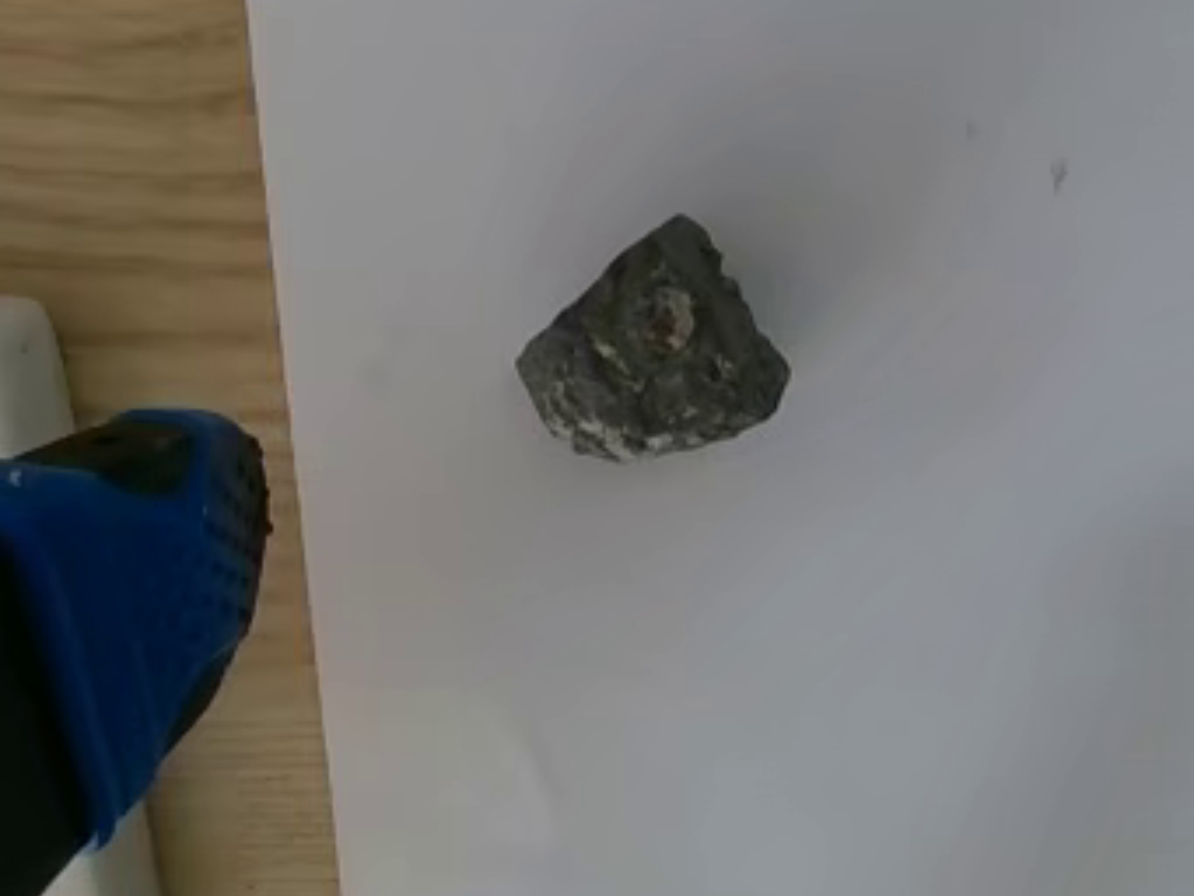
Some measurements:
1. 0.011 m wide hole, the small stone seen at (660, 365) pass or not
No
